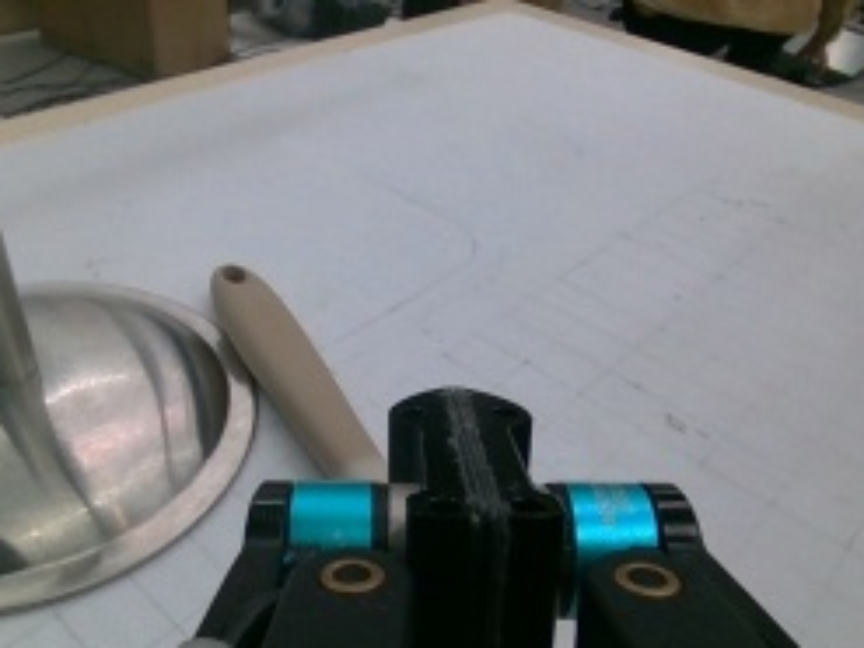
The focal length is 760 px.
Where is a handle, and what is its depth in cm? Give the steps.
Location: (281, 359)
Opposite edges: (271, 395), (321, 362)
Span in the image = sqrt((321 - 271)^2 + (395 - 362)^2) = 60 px
True span: about 1.9 cm
Distance = focal length * true span / span in the image = 760 * 1.9 / 60 = 24.1 cm
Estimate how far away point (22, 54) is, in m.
2.184
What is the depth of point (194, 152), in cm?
39.2
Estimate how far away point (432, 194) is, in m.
0.377
